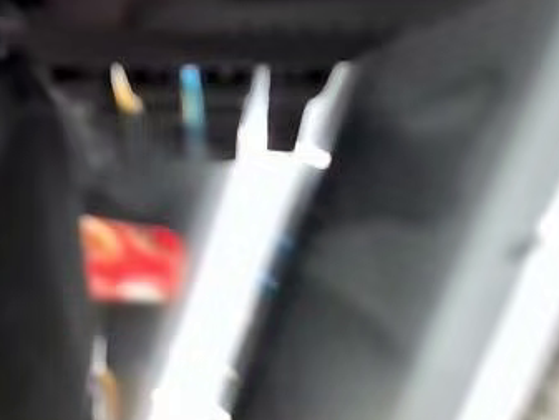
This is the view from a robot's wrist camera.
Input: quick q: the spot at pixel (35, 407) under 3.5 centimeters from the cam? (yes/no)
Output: no
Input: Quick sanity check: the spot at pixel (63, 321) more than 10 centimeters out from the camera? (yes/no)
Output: no
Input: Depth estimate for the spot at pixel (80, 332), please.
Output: 8.0 centimeters
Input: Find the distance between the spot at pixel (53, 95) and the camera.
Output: 7.3 centimeters
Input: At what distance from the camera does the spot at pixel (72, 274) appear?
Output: 7.5 centimeters
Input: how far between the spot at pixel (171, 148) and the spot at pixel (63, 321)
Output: 5.6 centimeters
